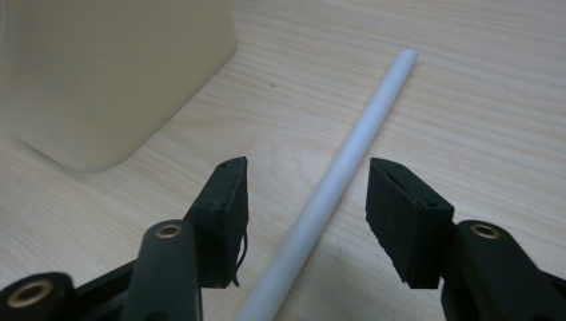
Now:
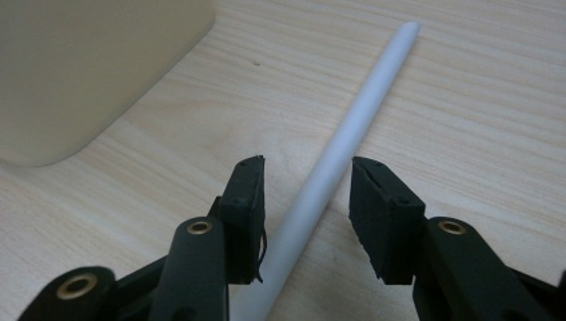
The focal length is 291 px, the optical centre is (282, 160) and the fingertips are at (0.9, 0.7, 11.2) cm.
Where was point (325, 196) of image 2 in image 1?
[334, 199]
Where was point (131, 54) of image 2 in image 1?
[169, 78]
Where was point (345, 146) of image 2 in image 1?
[352, 155]
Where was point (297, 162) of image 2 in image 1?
[308, 169]
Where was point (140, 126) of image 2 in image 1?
[175, 138]
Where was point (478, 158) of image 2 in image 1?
[466, 166]
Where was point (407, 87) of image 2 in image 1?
[405, 105]
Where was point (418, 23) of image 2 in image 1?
[416, 49]
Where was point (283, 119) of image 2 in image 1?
[296, 133]
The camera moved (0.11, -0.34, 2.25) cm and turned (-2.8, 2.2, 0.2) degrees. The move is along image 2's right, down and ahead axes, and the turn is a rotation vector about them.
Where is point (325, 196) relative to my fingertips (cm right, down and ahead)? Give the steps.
Match in image 1: (334, 199)
Lens distortion: small, but there's too little parallax to triangulate reliably
Depth by eye ≈ 9.8 cm
Right of the camera = (x − centre x) × depth ÷ focal length = (325 − 282) × 9.8 ÷ 291 = 1.4 cm
Down from the camera = (y − centre y) × depth ÷ focal length = (196 − 160) × 9.8 ÷ 291 = 1.2 cm
Offset = (right, down, depth) − fingertips = (1.4, 1.2, 9.8) − (0.9, 0.7, 11.2) = (0.5, 0.5, -1.4) cm
Between the fingers? yes
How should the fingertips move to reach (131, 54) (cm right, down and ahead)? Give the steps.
Match in image 1: (169, 78)
Lens distortion: small
Without the rotation = (169, 78) rotated by (2.8, -2.2, -0.2) degrees = (154, 61)
Shift in x = 154 − 131 = 23 px
Pixels from centre = 154 − 282 = -128 px
Depth = (focal length × move right − pixels from centre × move ahead) ÷ shift = (291 × 0.11 − (-128) × 2.25) ÷ 23 = (32.01 − (-288)) ÷ 23 = 320.01 ÷ 23 = 13.9 cm
Right of the camera = (x − centre x) × depth ÷ focal length = (131 − 282) × 13.9 ÷ 291 = -7.2 cm
Down from the camera = (y − centre y) × depth ÷ focal length = (54 − 160) × 13.9 ÷ 291 = -5.1 cm
Offset = (right, down, depth) − fingertips = (-7.2, -5.1, 13.9) − (0.9, 0.7, 11.2) = (-8.1, -5.8, 2.7) cm
Between the fingers? no
